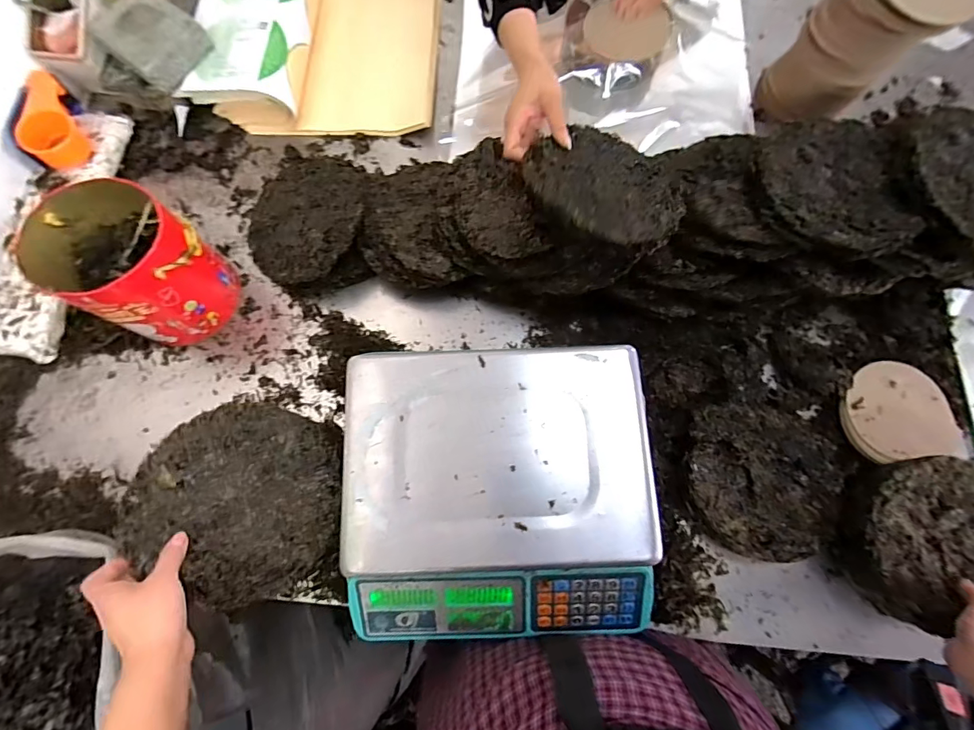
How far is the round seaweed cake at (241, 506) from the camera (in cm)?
47.0
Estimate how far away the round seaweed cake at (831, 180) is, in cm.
53.7
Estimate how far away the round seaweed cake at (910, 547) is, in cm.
55.8
